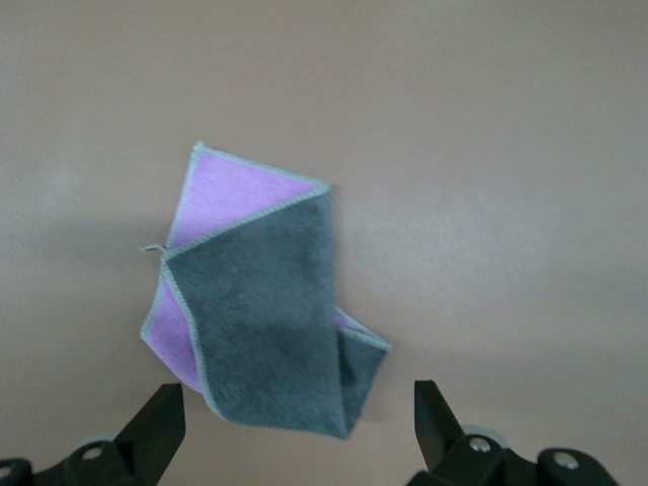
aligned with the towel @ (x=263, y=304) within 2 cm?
No
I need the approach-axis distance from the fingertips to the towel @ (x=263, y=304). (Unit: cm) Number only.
11.4
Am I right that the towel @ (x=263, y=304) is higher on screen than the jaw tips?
Yes
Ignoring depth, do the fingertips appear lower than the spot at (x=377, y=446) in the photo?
No
